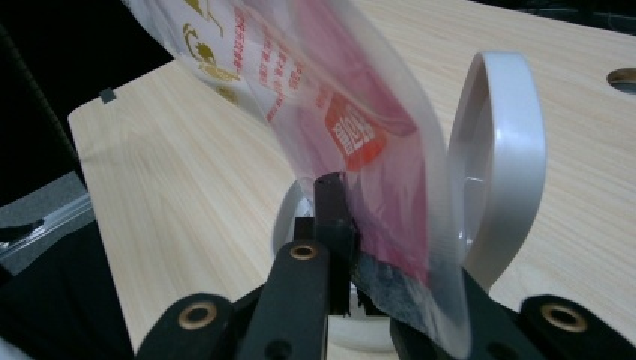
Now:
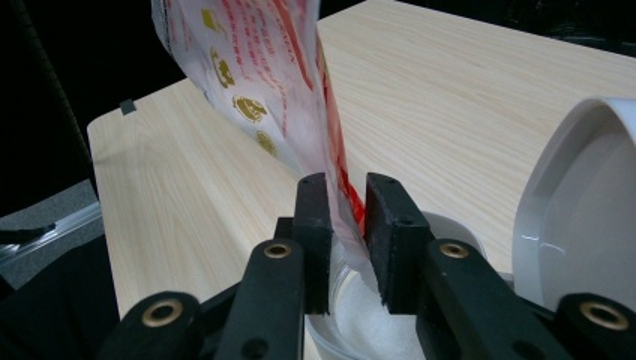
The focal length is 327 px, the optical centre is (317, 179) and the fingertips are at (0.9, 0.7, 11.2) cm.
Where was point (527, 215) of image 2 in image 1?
[455, 158]
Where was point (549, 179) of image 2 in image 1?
[466, 127]
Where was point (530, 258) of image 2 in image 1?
[457, 192]
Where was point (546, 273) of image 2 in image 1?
[468, 202]
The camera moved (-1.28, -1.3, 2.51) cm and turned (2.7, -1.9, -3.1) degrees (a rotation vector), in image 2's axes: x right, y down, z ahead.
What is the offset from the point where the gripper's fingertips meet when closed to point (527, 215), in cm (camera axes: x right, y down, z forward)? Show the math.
Match in image 1: (455, 158)
Lens distortion: small
With the camera's turn undone = (455, 158) rotated by (-2.7, 1.9, 3.1) degrees = (468, 181)
Disparity in x = 468 - 527 = -59 px
Pixels from centre = 468 - 317 = 151 px
Depth = (focal length × move right - pixels from centre × move ahead) / disparity = (327 × (-1.28) - 151 × 2.51) / (-59) = (-418.56 - 379.01) / (-59) = -797.57 / (-59) = 13.5 cm
Right of the camera = (x - centre x) × depth / focal length = (527 - 317) × 13.5 / 327 = 8.7 cm
Down from the camera = (y - centre y) × depth / focal length = (215 - 179) × 13.5 / 327 = 1.5 cm
Offset = (right, down, depth) - fingertips = (8.7, 1.5, 13.5) - (0.9, 0.7, 11.2) = (7.8, 0.8, 2.3) cm
Between the fingers? no
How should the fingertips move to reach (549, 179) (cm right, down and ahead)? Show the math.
Match in image 1: (466, 127)
Lens distortion: small
With the camera's turn undone = (466, 127) rotated by (-2.7, 1.9, 3.1) degrees = (481, 150)
Disparity in x = 481 - 549 = -68 px
Pixels from centre = 481 - 317 = 164 px
Depth = (focal length × move right - pixels from centre × move ahead) / disparity = (327 × (-1.28) - 164 × 2.51) / (-68) = (-418.56 - 411.64) / (-68) = -830.2 / (-68) = 12.2 cm
Right of the camera = (x - centre x) × depth / focal length = (549 - 317) × 12.2 / 327 = 8.7 cm
Down from the camera = (y - centre y) × depth / focal length = (179 - 179) × 12.2 / 327 = 0.0 cm
Offset = (right, down, depth) - fingertips = (8.7, 0.0, 12.2) - (0.9, 0.7, 11.2) = (7.8, -0.7, 1.0) cm
Between the fingers? no
